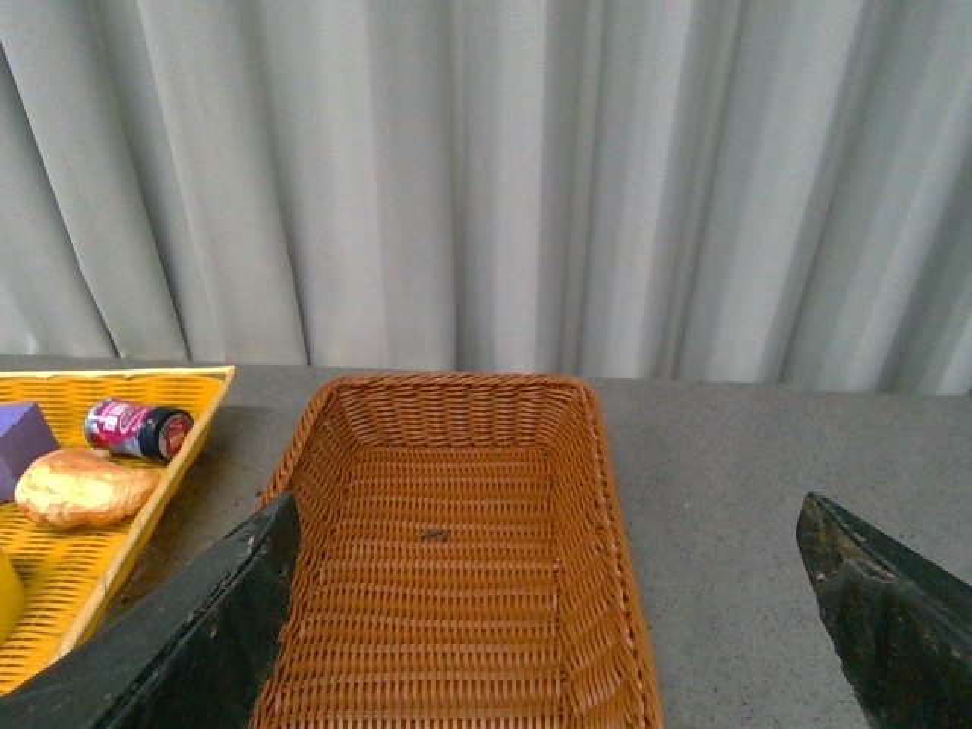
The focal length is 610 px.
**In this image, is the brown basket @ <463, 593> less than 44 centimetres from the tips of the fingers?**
yes

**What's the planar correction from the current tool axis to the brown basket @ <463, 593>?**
left by 2.4 centimetres; down by 26.6 centimetres

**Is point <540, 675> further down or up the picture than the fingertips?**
down

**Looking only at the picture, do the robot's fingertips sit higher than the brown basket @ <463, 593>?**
yes

